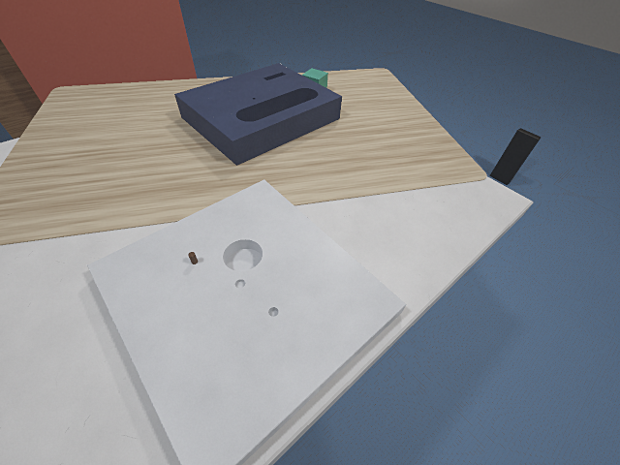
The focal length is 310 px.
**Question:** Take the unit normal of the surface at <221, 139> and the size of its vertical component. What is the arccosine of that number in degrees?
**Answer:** 89

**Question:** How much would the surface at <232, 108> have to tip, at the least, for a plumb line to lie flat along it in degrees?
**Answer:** 89

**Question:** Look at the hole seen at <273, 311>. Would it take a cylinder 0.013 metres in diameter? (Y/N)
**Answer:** N.

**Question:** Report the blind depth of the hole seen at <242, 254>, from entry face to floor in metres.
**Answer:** 0.015

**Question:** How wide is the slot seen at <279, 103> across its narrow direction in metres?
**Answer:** 0.037

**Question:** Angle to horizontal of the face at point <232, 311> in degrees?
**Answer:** 0

